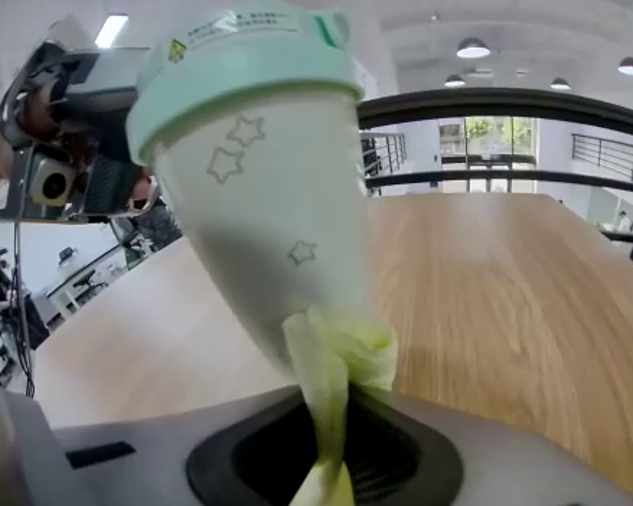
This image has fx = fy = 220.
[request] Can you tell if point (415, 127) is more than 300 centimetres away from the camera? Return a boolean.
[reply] true
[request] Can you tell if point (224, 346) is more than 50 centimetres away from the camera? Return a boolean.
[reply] false
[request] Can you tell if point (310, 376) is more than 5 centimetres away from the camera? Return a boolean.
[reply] true
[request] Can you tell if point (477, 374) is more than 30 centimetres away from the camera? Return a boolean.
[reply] false
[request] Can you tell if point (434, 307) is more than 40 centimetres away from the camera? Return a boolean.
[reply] false
